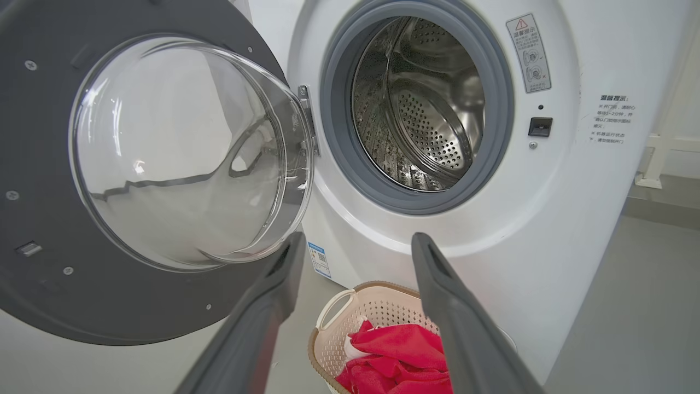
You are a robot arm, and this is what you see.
(1) Which one's further back, pixel (589, 234) or the basket at (334, 328)? Format: JSON
Solution: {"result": "basket at (334, 328)"}
(2) Compute the norm of the vector from pixel (340, 267) to the basket at (334, 328). Measure in centimetres. Format: JSON
Solution: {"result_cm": 20.8}
(3) How far is pixel (300, 30) from where the picture was taken in centimetres? Format: JSON
Solution: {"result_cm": 47.4}
(4) Pixel (413, 86) is how far from the camera in centimetres? Format: JSON
Solution: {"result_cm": 78.1}
